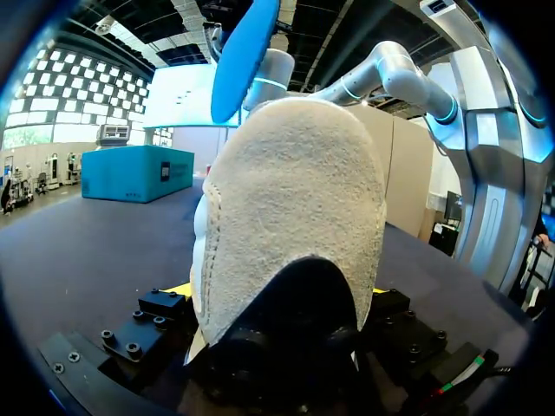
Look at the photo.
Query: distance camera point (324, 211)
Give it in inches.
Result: It's 2.2 inches away.
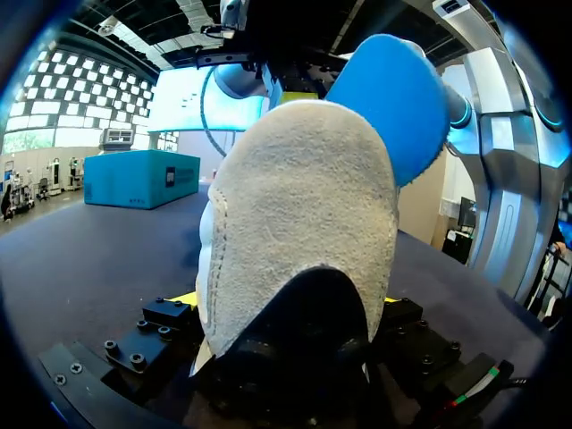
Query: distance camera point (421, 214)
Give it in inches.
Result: It's 87.1 inches away.
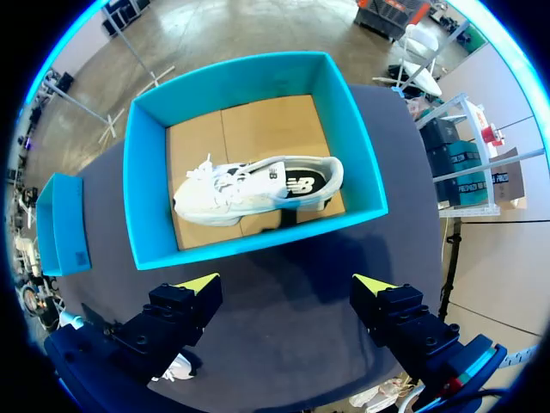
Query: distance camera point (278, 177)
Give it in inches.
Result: It's 9.4 inches away.
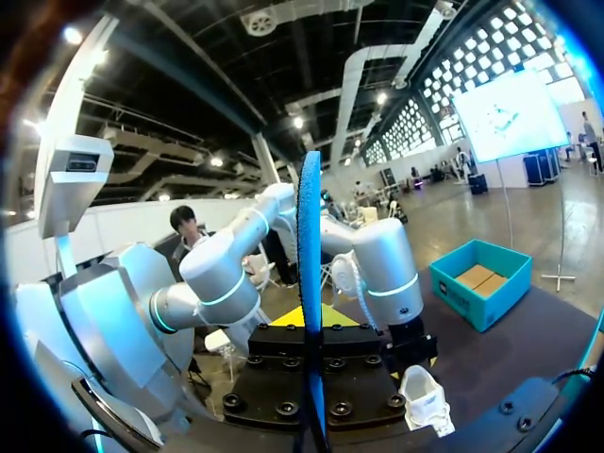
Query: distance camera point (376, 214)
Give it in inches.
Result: It's 116.1 inches away.
